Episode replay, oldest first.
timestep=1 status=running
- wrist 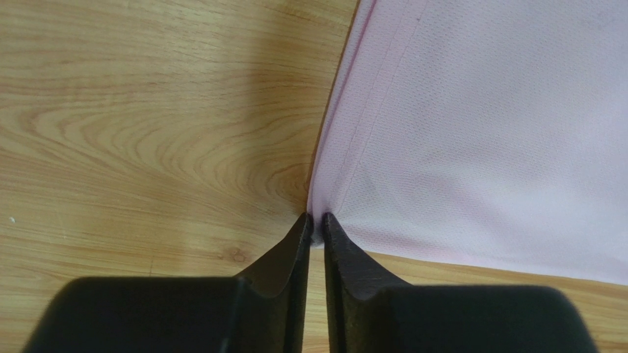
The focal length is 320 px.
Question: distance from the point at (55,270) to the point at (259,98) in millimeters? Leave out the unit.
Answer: 133

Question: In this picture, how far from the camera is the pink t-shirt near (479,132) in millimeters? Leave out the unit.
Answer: 137

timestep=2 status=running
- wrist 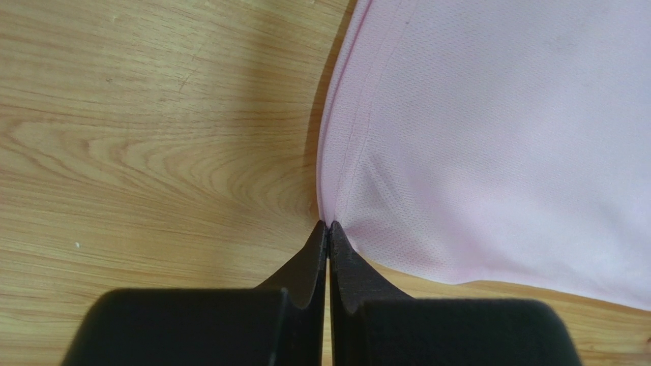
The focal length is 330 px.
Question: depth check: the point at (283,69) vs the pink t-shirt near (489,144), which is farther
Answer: pink t-shirt near (489,144)

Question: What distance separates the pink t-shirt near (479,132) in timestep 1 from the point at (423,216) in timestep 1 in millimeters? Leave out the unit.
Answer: 48

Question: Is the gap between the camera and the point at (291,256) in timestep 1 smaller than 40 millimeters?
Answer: No

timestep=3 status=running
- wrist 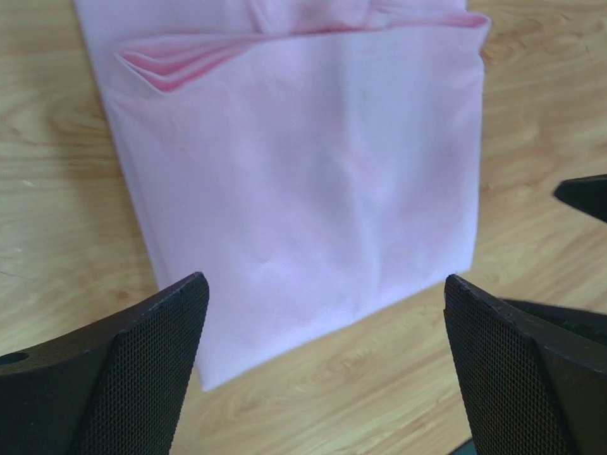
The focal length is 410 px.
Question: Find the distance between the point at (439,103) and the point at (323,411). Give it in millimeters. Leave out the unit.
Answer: 242

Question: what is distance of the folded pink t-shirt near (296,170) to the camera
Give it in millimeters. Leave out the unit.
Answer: 251

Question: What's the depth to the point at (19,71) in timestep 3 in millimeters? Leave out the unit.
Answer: 183

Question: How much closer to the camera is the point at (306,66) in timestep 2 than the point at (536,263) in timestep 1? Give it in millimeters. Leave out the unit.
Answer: 71

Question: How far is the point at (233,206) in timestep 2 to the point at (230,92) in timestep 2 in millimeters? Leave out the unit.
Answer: 51

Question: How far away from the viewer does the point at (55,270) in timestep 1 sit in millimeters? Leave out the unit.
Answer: 152

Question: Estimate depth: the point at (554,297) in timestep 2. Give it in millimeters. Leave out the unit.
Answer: 240

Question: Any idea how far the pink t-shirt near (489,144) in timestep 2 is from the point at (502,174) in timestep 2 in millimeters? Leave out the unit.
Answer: 22

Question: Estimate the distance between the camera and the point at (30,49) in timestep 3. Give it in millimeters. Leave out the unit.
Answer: 183

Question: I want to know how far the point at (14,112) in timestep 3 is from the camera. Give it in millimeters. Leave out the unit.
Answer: 186

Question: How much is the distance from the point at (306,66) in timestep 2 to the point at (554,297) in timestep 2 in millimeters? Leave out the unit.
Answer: 246

